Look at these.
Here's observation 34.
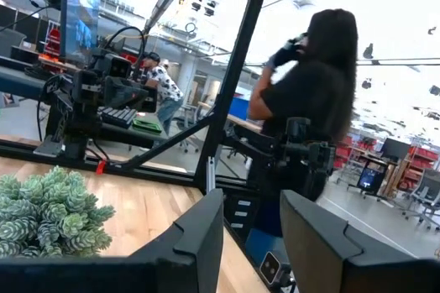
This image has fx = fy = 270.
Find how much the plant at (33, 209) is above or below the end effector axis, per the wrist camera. down 0.092 metres
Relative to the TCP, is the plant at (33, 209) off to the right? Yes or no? no
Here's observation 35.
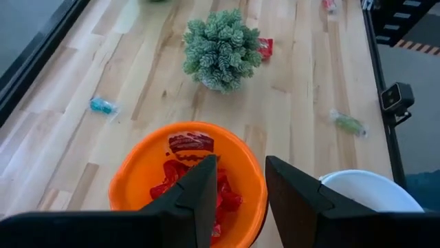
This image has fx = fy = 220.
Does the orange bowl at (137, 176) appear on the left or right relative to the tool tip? left
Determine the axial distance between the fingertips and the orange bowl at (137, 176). 0.139 metres
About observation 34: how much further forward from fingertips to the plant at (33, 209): 0.141 metres
